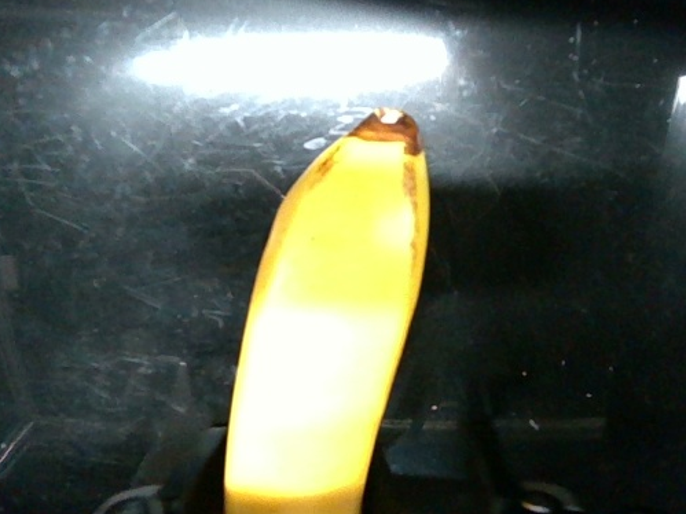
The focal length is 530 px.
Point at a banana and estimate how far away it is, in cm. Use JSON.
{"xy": [336, 289], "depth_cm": 10.6}
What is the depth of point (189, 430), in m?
0.152
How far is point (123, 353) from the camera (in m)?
0.147
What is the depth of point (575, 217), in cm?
13.8
